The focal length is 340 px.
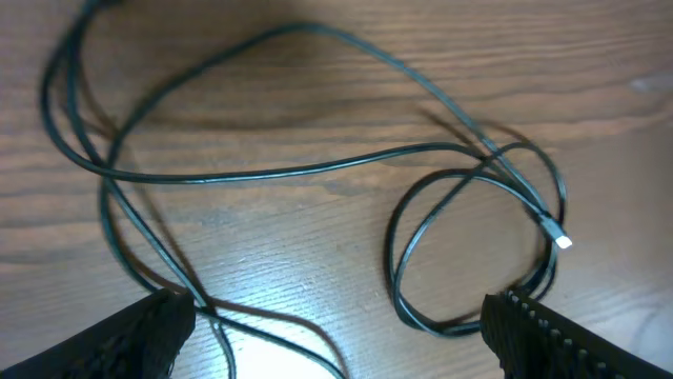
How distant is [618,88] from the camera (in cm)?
31.1

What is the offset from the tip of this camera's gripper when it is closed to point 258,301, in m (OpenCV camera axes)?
(-0.050, 0.037, 0.121)

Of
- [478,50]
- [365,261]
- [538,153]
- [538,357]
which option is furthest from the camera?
[538,153]

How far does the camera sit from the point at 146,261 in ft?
0.641

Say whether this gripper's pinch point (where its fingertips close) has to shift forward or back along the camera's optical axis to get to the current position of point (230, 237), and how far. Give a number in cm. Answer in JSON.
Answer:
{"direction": "forward", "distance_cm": 11.4}

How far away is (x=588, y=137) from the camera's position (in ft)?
0.989

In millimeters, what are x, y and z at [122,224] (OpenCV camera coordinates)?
(-122, 20, 190)

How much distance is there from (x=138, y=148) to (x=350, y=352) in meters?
0.189

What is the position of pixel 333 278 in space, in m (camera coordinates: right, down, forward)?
(-0.004, 0.060, 0.232)

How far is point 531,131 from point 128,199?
0.296m

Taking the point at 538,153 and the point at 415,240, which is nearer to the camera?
the point at 415,240

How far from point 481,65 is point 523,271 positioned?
0.561 feet

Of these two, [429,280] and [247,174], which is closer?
[247,174]

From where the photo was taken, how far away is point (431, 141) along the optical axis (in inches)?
9.88

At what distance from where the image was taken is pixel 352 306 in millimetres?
237

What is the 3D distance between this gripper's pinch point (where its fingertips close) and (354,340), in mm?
161

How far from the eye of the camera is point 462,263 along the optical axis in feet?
0.868

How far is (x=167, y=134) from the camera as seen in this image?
0.642ft

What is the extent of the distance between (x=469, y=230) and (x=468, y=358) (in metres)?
0.103

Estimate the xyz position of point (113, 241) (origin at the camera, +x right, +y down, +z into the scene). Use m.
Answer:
(-0.126, 0.029, 0.188)

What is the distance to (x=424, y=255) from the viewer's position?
0.253 m

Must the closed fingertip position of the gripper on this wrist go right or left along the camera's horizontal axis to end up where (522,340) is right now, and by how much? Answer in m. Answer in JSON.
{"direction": "right", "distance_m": 0.047}

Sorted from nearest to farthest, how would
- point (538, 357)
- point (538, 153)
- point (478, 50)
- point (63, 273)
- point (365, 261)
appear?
point (538, 357), point (63, 273), point (365, 261), point (478, 50), point (538, 153)

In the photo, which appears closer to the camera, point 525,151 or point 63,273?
point 63,273

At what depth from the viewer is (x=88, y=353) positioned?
0.064 metres

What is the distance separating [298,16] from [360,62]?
0.162ft

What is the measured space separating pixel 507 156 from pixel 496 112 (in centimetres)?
3.6
